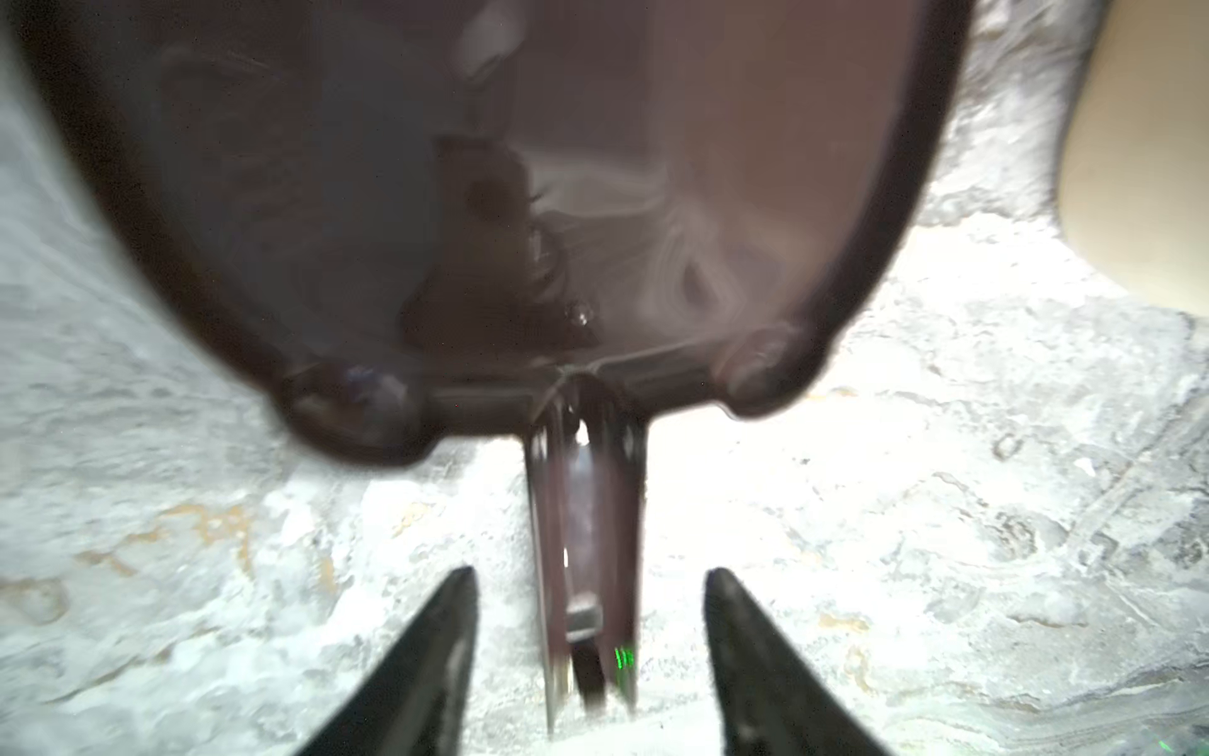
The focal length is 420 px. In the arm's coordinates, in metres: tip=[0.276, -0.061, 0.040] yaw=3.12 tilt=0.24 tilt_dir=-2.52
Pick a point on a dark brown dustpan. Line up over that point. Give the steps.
Dark brown dustpan: at (548, 222)
Where the gripper would land: (572, 517)
Error right in the picture ≈ -0.004 m
Error up in the picture ≈ 0.075 m
Picture right, in the arm's axes = (cos(yaw), sin(yaw)) = (cos(3.12), sin(3.12)) = (-1.000, 0.022)
Picture up, in the arm's axes = (-sin(yaw), cos(yaw)) = (-0.022, -1.000)
Move = error right × picture right + error up × picture up = -0.004 × (-1.000, 0.022) + 0.075 × (-0.022, -1.000) = (0.002, -0.075) m
New position = tip + move = (0.276, -0.061) + (0.002, -0.075) = (0.278, -0.136) m
Length of the move = √(0.002² + (-0.075)²) = 0.075 m
Lined up already (within 0.02 m)? 0.075 ≥ 0.02, so no
